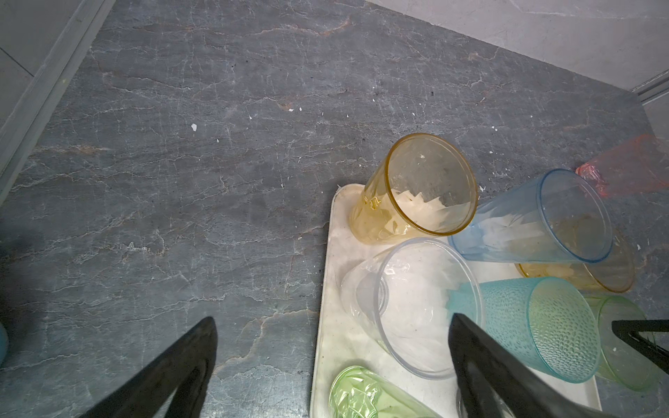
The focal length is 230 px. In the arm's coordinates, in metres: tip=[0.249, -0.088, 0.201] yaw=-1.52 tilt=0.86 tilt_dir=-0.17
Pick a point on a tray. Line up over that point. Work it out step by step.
Tray: at (345, 347)
Where the gripper would land: (294, 309)
Offset right in the image ≈ 0.060 m
Offset up in the image ≈ -0.038 m
Image right, in the arm's axes = (cos(yaw), sin(yaw)) = (cos(-1.52), sin(-1.52)) = (0.051, -0.999)
Image up, in the arm's axes = (-sin(yaw), cos(yaw)) = (0.999, 0.051)
Move = offset right · image right + offset up · image up = 0.060 · (0.051, -0.999) + (-0.038) · (0.999, 0.051) = (-0.035, -0.062) m
Goal = tip + move = (0.249, -0.088) + (-0.035, -0.062) = (0.214, -0.150) m
Length of the move = √((-0.035)² + (-0.062)²) = 0.071 m
Already lined up (within 0.02 m)? 0.071 ≥ 0.02, so no
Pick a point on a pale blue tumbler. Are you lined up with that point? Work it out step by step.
Pale blue tumbler: at (547, 222)
Where the gripper would land: (294, 309)
Offset right in the image ≈ 0.204 m
Offset up in the image ≈ 0.069 m
Image right, in the arm's axes = (cos(yaw), sin(yaw)) = (cos(-1.52), sin(-1.52)) = (0.051, -0.999)
Image up, in the arm's axes = (-sin(yaw), cos(yaw)) = (0.999, 0.051)
Move = offset right · image right + offset up · image up = 0.204 · (0.051, -0.999) + 0.069 · (0.999, 0.051) = (0.079, -0.200) m
Goal = tip + move = (0.249, -0.088) + (0.079, -0.200) = (0.328, -0.288) m
Length of the move = √(0.079² + (-0.200)²) = 0.215 m
Lined up (within 0.02 m)? 0.215 ≥ 0.02, so no
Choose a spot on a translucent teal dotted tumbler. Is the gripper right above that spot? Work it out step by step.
Translucent teal dotted tumbler: at (540, 318)
Where the gripper would land: (294, 309)
Offset right in the image ≈ 0.204 m
Offset up in the image ≈ -0.005 m
Image right, in the arm's axes = (cos(yaw), sin(yaw)) = (cos(-1.52), sin(-1.52)) = (0.051, -0.999)
Image up, in the arm's axes = (-sin(yaw), cos(yaw)) = (0.999, 0.051)
Move = offset right · image right + offset up · image up = 0.204 · (0.051, -0.999) + (-0.005) · (0.999, 0.051) = (0.005, -0.204) m
Goal = tip + move = (0.249, -0.088) + (0.005, -0.204) = (0.254, -0.292) m
Length of the move = √(0.005² + (-0.204)²) = 0.204 m
Lined up (within 0.02 m)? 0.204 ≥ 0.02, so no
